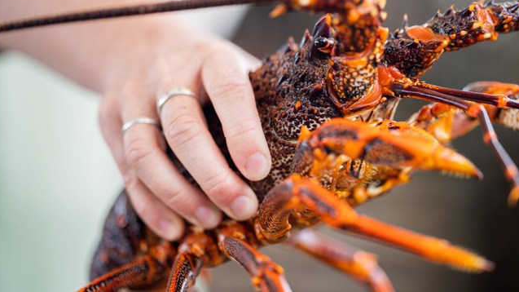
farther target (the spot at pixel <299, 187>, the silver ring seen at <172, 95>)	the silver ring seen at <172, 95>
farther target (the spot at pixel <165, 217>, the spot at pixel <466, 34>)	the spot at pixel <165, 217>
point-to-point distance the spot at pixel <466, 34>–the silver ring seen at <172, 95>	140 millimetres
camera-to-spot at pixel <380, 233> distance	160 millimetres
